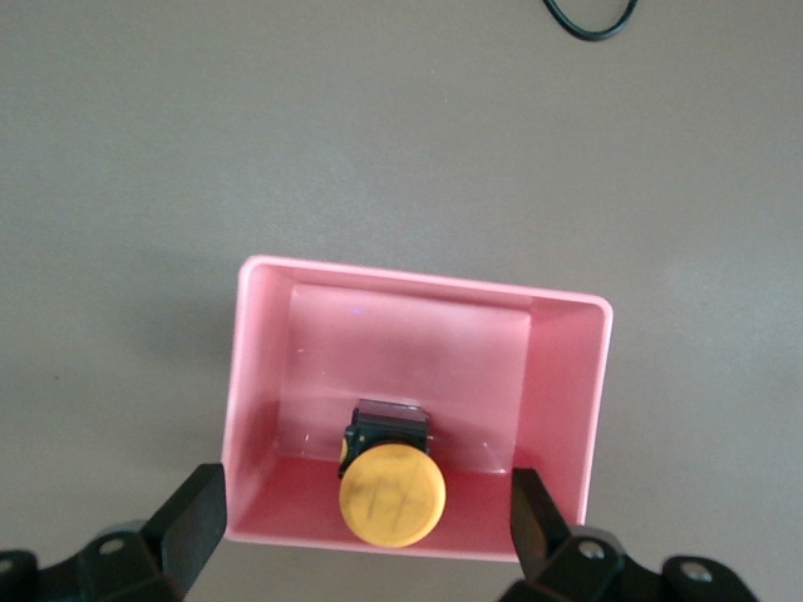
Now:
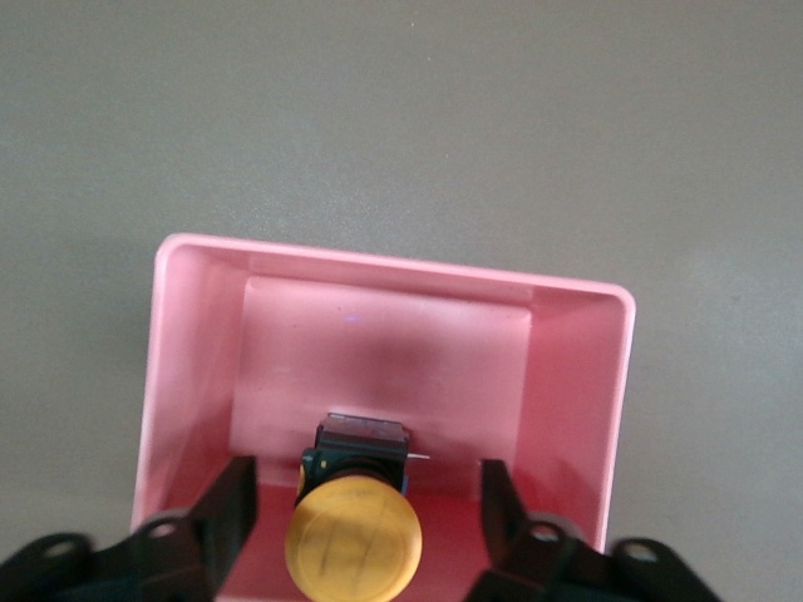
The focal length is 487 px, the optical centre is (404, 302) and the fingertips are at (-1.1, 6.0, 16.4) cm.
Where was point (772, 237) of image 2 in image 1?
[736, 251]
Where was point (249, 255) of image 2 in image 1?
[302, 270]
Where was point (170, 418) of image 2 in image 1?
[246, 403]
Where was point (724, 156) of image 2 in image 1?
[696, 182]
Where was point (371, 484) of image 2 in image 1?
[406, 449]
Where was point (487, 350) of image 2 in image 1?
[493, 347]
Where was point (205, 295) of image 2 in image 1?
[268, 302]
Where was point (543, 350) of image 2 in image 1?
[540, 348]
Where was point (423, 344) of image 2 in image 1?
[439, 342]
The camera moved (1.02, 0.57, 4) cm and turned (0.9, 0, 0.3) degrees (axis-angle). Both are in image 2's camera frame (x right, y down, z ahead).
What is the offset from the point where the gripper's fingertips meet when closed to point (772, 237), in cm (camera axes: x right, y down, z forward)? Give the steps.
In image 1: (736, 251)
Lens distortion: small
Corrected for the turn = (736, 251) rotated by (-0.9, 0, -0.3) degrees = (735, 257)
Shift in x = 735 − 772 = -37 px
Pixels from centre = 735 − 404 = 331 px
Depth = (focal length × move right − pixels from centre × move ahead) ÷ shift = (487 × 1.02 − 331 × 4) ÷ (-37) = (496.74 − 1324) ÷ (-37) = -827.26 ÷ (-37) = 22.4 cm
Right of the camera ≈ 17.2 cm
Down from the camera ≈ -3.0 cm
Offset = (right, down, depth) − fingertips = (17.2, -3.0, 22.4) − (-1.1, 6.0, 16.4) = (18.3, -9.0, 6.0) cm
Between the fingers? no
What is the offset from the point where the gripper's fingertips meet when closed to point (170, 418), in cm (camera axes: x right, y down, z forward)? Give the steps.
In image 1: (246, 403)
Lens distortion: small
Corrected for the turn = (246, 403) rotated by (-0.9, 0, -0.3) degrees = (246, 412)
Shift in x = 246 − 170 = 76 px
Pixels from centre = 246 − 404 = -158 px
Depth = (focal length × move right − pixels from centre × move ahead) ÷ shift = (487 × 1.02 − (-158) × 4) ÷ 76 = (496.74 − (-632)) ÷ 76 = 1128.74 ÷ 76 = 14.9 cm
Right of the camera = (x − centre x) × depth ÷ focal length = (170 − 404) × 14.9 ÷ 487 = -7.2 cm
Down from the camera = (y − centre y) × depth ÷ focal length = (418 − 302) × 14.9 ÷ 487 = 3.5 cm
Offset = (right, down, depth) − fingertips = (-7.2, 3.5, 14.9) − (-1.1, 6.0, 16.4) = (-6.1, -2.5, -1.5) cm
Between the fingers? no
